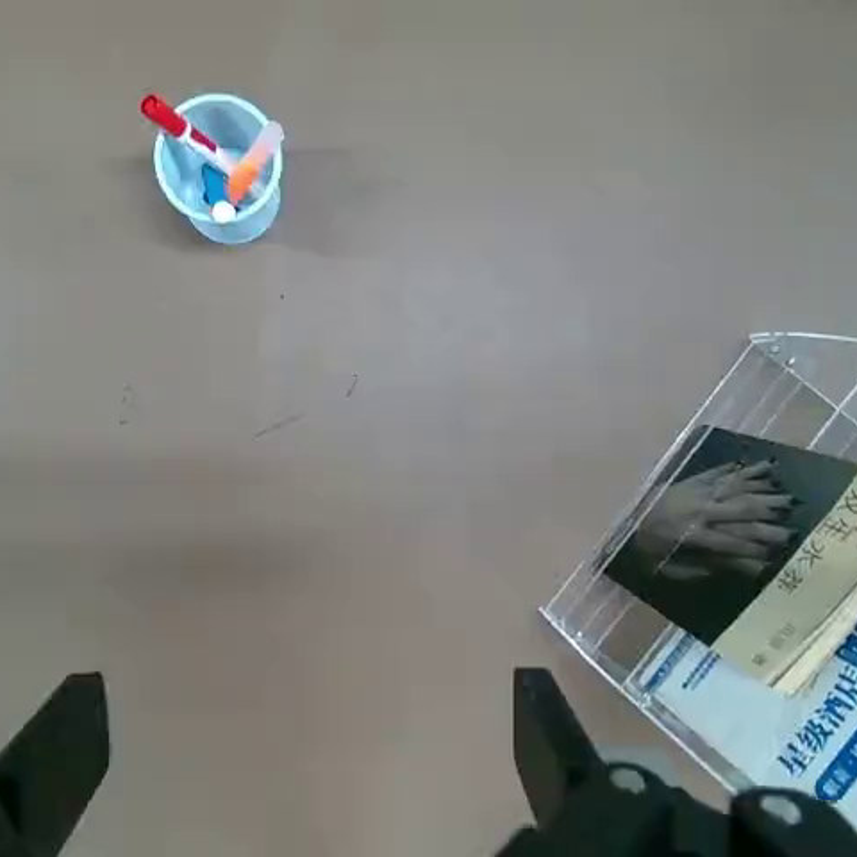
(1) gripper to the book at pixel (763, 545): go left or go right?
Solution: right
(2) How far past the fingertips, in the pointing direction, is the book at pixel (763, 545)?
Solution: 12.9 inches
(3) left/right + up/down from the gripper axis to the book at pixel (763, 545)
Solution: 11.7 inches right / 2.6 inches down
